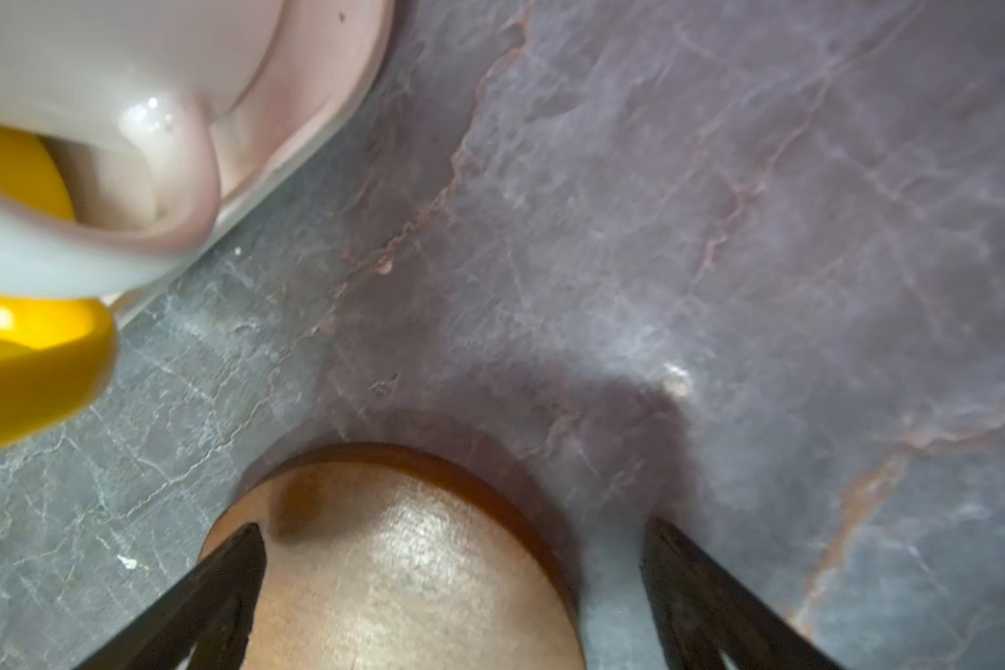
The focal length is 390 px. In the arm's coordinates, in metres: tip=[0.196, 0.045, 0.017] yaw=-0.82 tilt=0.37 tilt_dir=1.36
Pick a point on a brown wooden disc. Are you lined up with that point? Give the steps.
Brown wooden disc: at (407, 591)
Going straight down, the gripper lands at: (443, 547)
Offset right in the picture ≈ -0.007 m
Offset up in the picture ≈ -0.009 m
Picture right, in the arm's axes = (cos(yaw), sin(yaw)) = (cos(-0.82), sin(-0.82)) = (0.682, -0.731)
Picture up, in the arm's axes = (-sin(yaw), cos(yaw)) = (0.731, 0.682)
Move = offset right × picture right + offset up × picture up = -0.007 × (0.682, -0.731) + (-0.009) × (0.731, 0.682) = (-0.011, -0.001) m
Goal = tip + move = (0.196, 0.045) + (-0.011, -0.001) = (0.185, 0.044) m
Distance to move = √((-0.011)² + (-0.001)²) = 0.011 m
Lined up (within 0.02 m)? 0.011 < 0.02, so yes
